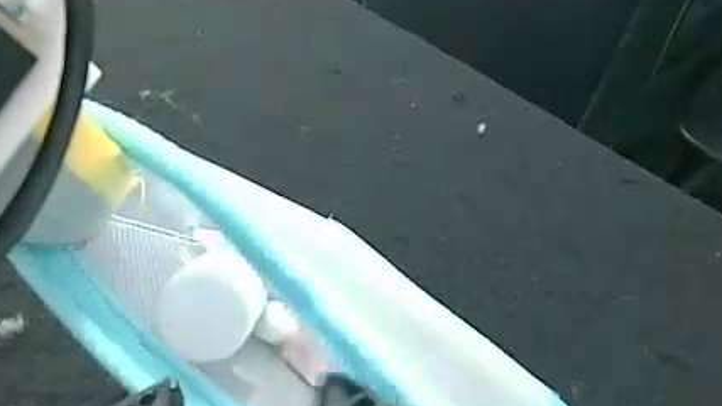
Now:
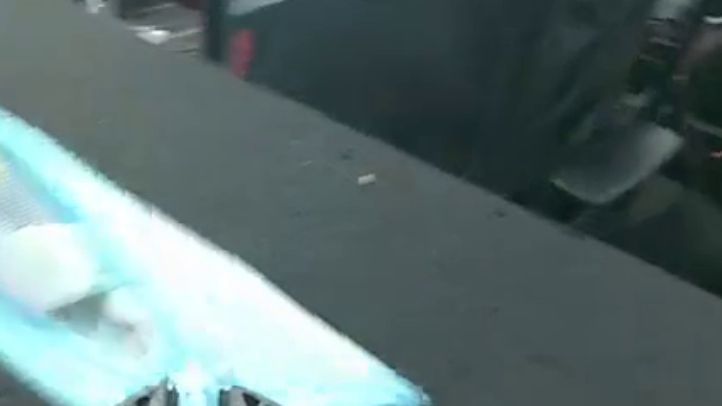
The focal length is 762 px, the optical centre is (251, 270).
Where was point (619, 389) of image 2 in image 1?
out of view
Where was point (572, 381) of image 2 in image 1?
[696, 387]
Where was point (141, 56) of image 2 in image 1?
out of view
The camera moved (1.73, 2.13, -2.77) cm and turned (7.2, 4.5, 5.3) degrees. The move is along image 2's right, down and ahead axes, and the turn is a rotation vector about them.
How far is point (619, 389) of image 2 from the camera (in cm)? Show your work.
In image 1: out of view, so can't triangulate
Depth ≈ 34.7 cm
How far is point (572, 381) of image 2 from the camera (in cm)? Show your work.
In image 1: (696, 387)
Lens distortion: small
With the camera's turn undone = (696, 387) rotated by (-7.2, -4.5, -5.3) degrees = (641, 442)
Parallax in x = 641 - 572 = 69 px
Pixels from centre = 641 - 251 = 390 px
Depth = (focal length × move right - pixels from centre × move ahead) / parallax = (762 × 1.73 - 390 × (-2.77)) / 69 = (1318.26 - (-1080.3)) / 69 = 2398.56 / 69 = 34.8 cm
